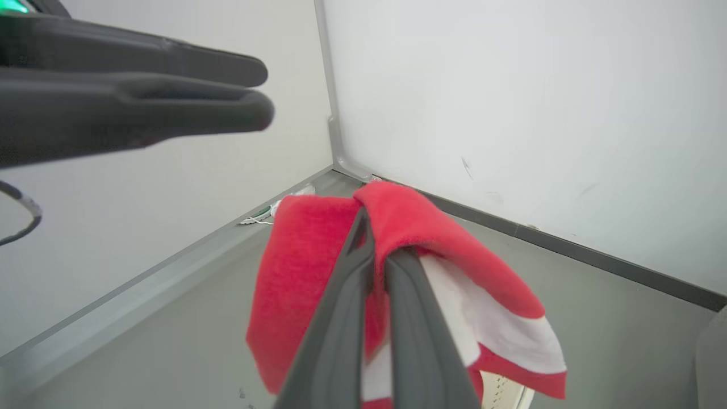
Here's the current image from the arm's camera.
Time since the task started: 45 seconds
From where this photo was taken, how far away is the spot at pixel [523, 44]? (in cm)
52 cm.
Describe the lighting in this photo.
Bright and fairly even
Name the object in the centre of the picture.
It is a red and white cloth.
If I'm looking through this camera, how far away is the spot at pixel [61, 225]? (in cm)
49 cm.
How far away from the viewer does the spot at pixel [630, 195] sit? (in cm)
54 cm.
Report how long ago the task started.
The task started 45 seconds ago.
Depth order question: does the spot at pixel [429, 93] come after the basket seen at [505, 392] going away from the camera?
Yes.
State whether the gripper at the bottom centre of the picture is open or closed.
Closed
